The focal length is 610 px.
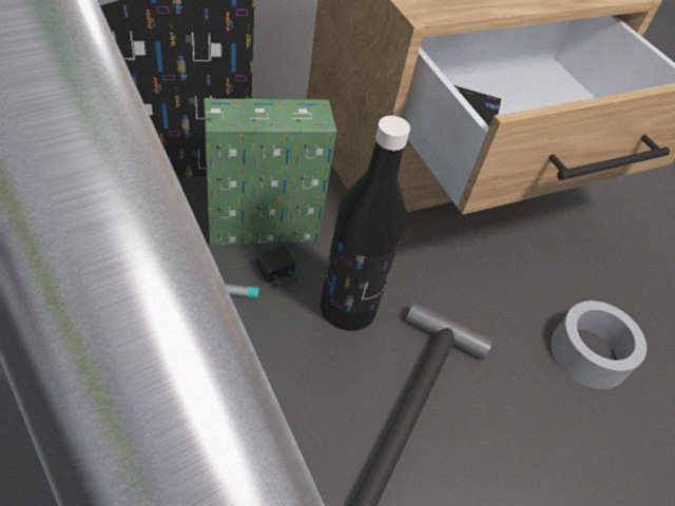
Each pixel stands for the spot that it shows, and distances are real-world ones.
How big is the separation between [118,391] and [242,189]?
597 mm

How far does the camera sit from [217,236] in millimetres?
835

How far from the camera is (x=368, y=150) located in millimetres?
854

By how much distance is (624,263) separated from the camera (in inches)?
36.76

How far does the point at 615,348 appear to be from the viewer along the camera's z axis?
32.27 inches

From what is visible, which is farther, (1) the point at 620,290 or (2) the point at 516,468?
(1) the point at 620,290

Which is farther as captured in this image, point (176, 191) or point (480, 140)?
point (480, 140)

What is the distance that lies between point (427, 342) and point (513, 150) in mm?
273

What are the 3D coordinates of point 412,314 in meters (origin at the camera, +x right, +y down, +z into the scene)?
(0.097, 0.080, 0.790)

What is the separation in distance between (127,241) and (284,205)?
60.7 cm

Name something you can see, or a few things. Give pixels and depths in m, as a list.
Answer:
- hammer (416, 396): 0.710 m
- battery (243, 290): 0.789 m
- bottle (366, 234): 0.647 m

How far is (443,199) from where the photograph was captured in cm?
93.4

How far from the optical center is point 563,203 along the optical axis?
1003mm

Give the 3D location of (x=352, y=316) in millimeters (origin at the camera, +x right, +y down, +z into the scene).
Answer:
(19, 80, 762)

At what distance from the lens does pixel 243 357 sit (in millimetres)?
221

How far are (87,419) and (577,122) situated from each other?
61.5 centimetres

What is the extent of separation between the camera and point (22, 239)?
0.653ft

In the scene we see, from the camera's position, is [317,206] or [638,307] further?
[638,307]
